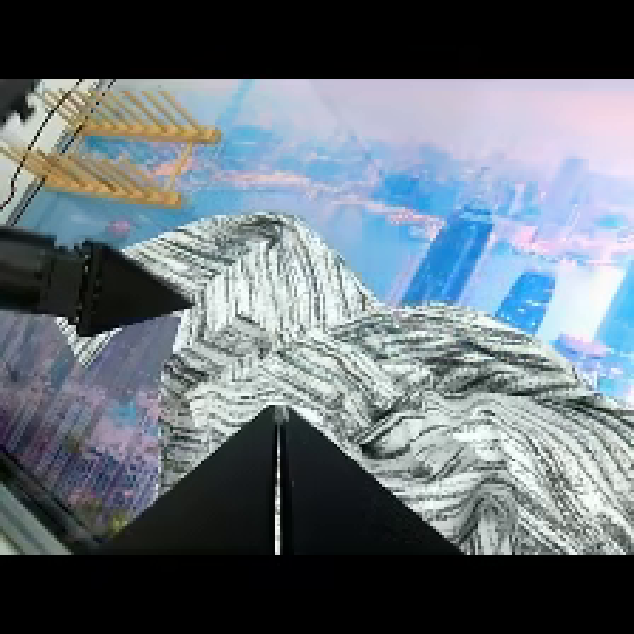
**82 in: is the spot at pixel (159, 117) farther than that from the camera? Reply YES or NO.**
NO

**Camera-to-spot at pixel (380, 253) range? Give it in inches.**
Around 24.9 in

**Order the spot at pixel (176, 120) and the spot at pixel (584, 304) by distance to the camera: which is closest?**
The spot at pixel (584, 304)

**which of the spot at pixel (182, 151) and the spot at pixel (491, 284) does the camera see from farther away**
The spot at pixel (182, 151)

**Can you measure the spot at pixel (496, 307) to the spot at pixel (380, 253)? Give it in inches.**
Around 5.3 in

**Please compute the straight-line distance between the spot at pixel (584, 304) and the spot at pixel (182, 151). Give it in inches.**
Around 22.8 in

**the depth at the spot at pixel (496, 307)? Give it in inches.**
Around 21.4 in

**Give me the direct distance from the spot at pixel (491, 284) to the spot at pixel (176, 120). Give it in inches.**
Around 22.1 in

